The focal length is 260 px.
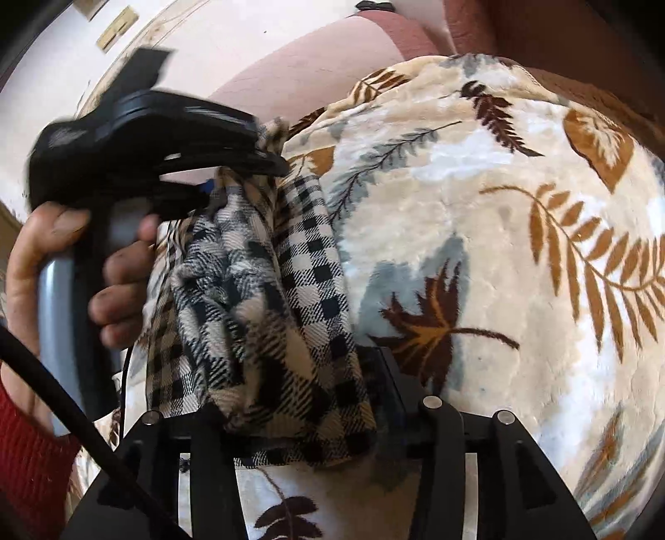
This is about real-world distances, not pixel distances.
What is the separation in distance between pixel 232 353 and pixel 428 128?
0.32m

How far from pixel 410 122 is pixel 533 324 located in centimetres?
28.5

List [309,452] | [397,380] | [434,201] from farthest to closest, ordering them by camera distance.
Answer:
[434,201], [309,452], [397,380]

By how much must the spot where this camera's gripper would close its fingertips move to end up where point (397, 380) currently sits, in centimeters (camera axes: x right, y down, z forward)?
(2.6, 0.1, -3.7)

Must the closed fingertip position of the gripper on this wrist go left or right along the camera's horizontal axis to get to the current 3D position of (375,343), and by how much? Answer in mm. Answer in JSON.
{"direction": "right", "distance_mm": 29}

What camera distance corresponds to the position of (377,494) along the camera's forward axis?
103 mm

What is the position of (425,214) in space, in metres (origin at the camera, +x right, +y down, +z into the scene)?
(0.078, -0.056, 0.188)

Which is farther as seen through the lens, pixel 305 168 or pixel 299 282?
pixel 305 168

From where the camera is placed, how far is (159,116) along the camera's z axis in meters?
0.08

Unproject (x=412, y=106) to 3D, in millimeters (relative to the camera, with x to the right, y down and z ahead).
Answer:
(118, -248, 276)

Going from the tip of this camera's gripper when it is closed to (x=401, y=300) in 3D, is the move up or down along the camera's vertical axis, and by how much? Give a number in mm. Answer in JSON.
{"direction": "up", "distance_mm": 26}

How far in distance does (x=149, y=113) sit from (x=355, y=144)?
11.03 inches

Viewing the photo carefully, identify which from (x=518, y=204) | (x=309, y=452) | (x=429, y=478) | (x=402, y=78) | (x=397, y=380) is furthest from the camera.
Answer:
(x=402, y=78)

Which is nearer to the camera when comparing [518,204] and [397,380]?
[397,380]

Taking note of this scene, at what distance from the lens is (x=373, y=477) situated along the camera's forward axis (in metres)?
0.11

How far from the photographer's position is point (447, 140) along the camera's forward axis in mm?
226

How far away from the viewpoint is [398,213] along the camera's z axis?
8.01 inches

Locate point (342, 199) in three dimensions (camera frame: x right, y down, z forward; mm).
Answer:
(15, -88, 252)

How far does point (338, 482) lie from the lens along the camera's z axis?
0.381 feet

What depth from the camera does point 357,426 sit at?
11.9 cm

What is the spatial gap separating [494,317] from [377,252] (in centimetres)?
10.2

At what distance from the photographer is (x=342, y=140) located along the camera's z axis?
12.75 inches

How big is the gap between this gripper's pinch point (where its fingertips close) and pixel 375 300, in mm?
60

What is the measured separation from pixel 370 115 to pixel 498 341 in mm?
340

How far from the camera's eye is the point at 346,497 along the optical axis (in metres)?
0.11

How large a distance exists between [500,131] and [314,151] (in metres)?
0.26
